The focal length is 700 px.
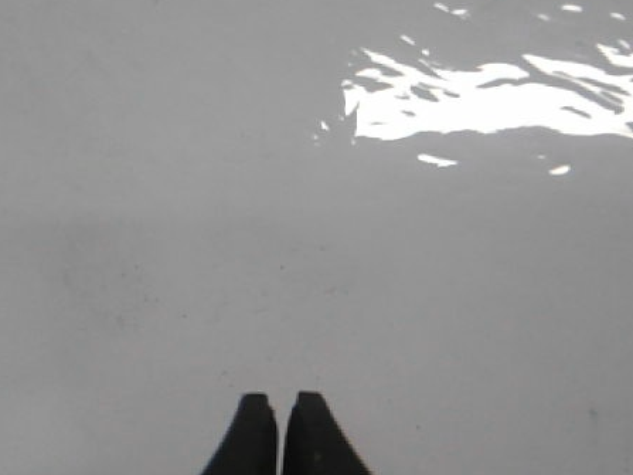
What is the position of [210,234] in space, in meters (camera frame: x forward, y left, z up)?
(0.167, 0.026, 0.001)

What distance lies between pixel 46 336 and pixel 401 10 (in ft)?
0.389

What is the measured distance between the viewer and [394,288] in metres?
0.164

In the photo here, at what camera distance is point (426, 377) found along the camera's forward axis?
15.9 cm

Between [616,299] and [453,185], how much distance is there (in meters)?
0.045

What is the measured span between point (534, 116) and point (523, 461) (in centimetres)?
8.1

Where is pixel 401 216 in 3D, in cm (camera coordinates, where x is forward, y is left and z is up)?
(16.9, -2.0, 0.5)

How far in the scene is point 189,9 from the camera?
179 millimetres

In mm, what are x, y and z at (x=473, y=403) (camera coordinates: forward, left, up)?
(157, -35, -37)

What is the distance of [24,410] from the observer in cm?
15.5

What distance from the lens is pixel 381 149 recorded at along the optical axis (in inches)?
6.79

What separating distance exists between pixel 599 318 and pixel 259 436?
9.9cm

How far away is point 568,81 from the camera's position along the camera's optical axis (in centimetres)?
17.7

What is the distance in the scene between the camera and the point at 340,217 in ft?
0.552

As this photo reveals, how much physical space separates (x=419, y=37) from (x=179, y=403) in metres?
0.107

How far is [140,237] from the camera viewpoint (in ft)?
0.545

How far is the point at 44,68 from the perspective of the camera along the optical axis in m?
0.175

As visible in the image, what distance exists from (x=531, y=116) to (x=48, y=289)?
0.124m
